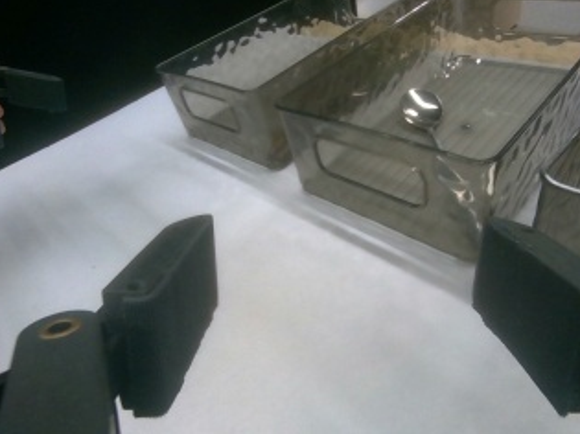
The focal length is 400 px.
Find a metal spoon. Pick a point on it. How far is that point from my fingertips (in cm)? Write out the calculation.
Where the fingertips would meet: pixel (340, 236), depth ≈ 11.2 cm
Metal spoon: pixel (422, 105), depth ≈ 34.0 cm
Ahead = object depth − fingertip depth = 34.0 − 11.2 = 22.8 cm
Right of the fingertips ≈ 8.8 cm
Down from the fingertips ≈ -9.8 cm
Straight-line distance = √(ahead² + right² + down²) = √(22.8² + 8.8² + (-9.8)²) = 26.3 cm
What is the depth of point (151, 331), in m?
0.065
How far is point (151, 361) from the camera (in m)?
0.066
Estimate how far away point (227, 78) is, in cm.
45.0
